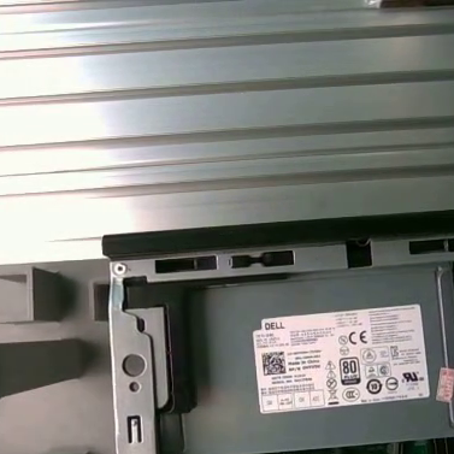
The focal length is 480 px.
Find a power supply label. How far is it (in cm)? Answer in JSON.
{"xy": [338, 358], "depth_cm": 21.6}
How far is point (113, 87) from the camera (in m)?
0.385
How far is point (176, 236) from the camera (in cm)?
20.8
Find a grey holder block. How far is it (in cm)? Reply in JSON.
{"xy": [43, 283], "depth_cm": 34.5}
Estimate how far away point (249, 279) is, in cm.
21.4
